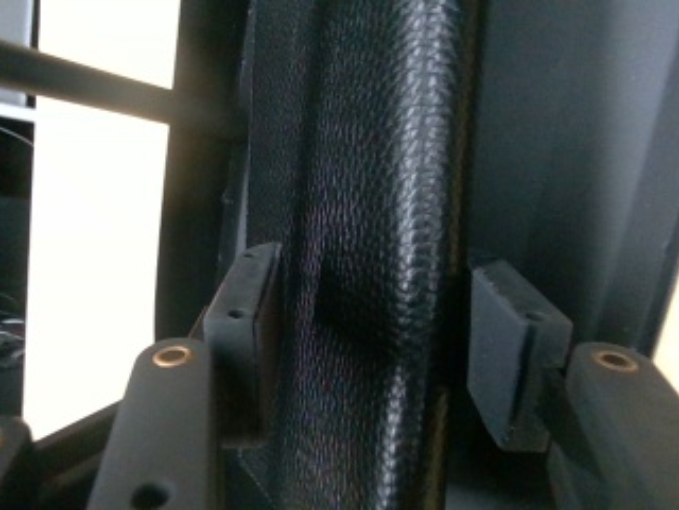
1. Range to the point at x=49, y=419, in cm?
31.8 centimeters
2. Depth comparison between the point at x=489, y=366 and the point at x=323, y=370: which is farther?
The point at x=323, y=370
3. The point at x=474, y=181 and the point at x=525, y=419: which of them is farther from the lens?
The point at x=474, y=181
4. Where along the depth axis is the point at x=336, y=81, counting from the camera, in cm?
10.4 centimeters
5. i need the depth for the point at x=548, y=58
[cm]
12.1 centimeters
